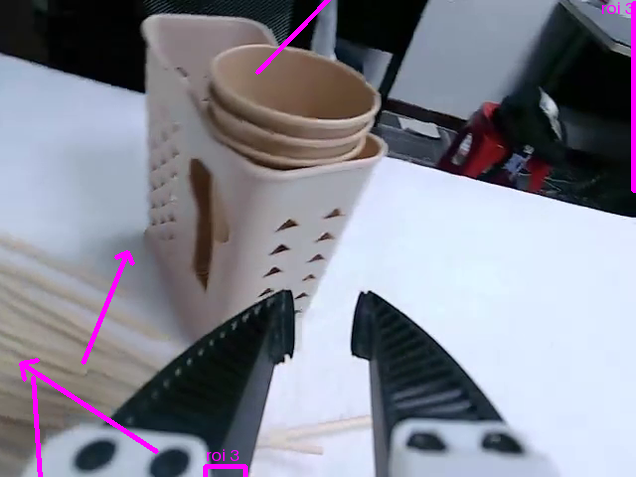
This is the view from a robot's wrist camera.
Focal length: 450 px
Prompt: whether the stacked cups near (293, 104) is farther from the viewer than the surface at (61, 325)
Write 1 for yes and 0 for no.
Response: 0

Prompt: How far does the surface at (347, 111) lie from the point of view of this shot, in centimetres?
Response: 21.7 cm

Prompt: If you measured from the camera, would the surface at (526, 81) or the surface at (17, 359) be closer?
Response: the surface at (17, 359)

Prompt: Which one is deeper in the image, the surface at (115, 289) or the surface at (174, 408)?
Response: the surface at (115, 289)

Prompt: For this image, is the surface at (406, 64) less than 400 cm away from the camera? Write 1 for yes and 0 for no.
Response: 1

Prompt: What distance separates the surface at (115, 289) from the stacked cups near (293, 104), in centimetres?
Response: 17.5 cm

